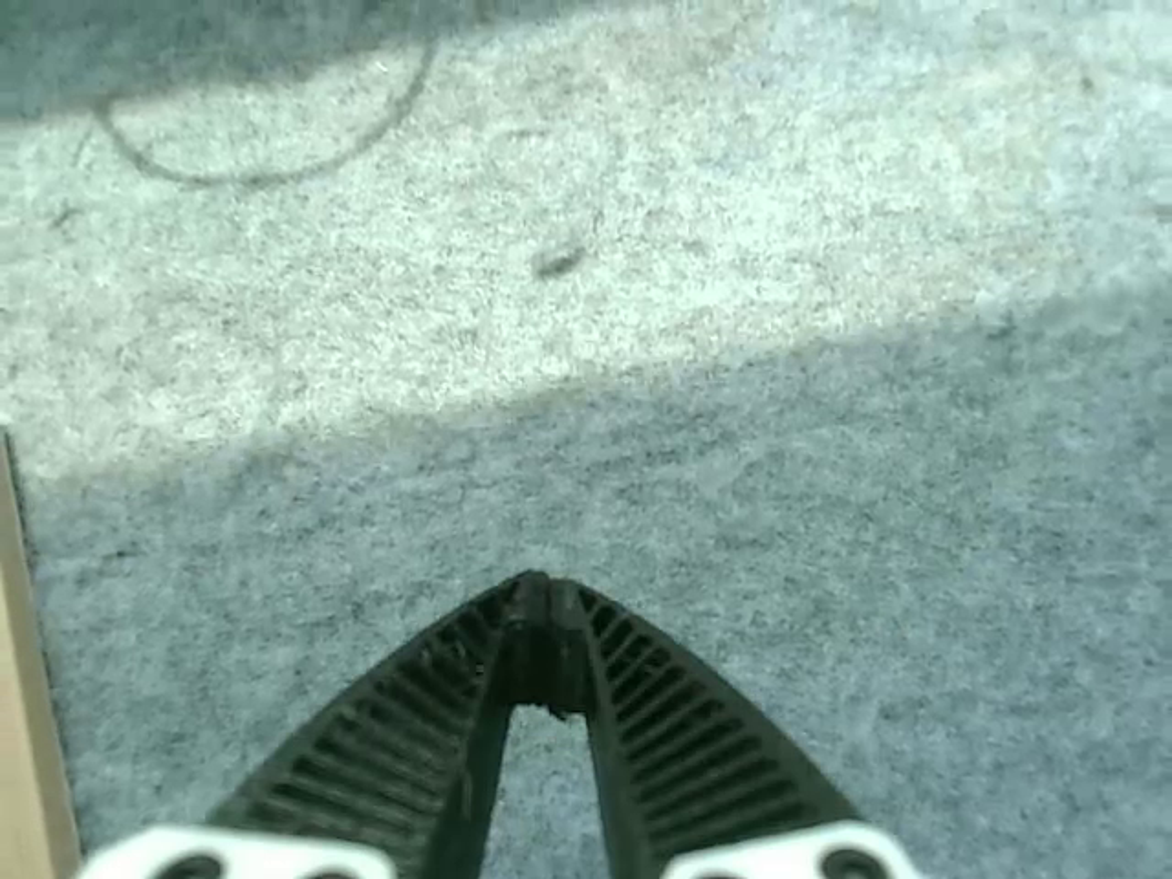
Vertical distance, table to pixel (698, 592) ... 0.0 centimetres
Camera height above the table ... 17.5 centimetres
